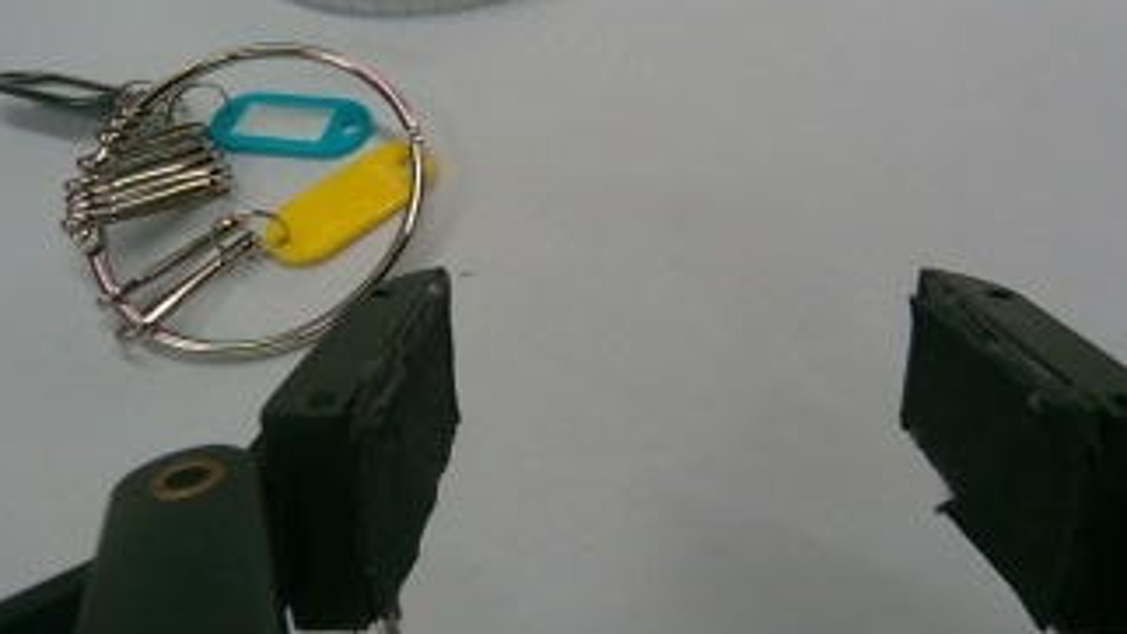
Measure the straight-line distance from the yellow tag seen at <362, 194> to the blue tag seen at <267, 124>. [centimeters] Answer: 4.7
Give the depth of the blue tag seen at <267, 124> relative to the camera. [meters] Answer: 0.220
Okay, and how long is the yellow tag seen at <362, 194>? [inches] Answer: 1.6
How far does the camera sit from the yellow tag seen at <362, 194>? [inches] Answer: 7.8
